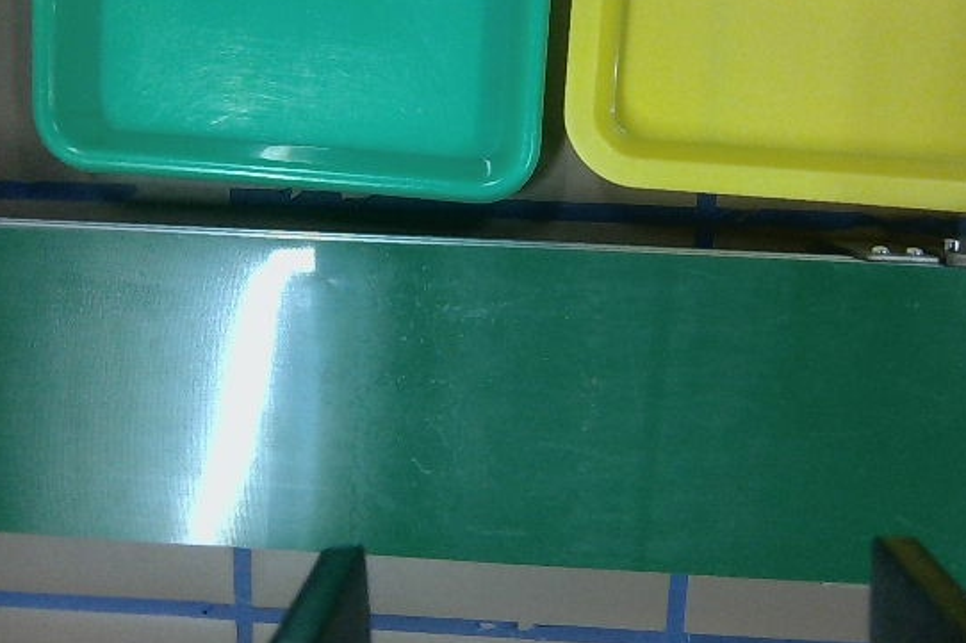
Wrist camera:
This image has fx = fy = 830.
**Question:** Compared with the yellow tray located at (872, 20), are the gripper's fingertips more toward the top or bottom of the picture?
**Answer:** Bottom

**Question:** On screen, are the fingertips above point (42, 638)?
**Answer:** Yes

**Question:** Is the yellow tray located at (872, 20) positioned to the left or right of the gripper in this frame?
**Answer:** Right

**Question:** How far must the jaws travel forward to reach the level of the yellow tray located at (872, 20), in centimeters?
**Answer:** 26.4 cm

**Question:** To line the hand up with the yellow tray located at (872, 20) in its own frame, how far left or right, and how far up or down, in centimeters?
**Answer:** Right by 14.4 cm; up by 14.8 cm

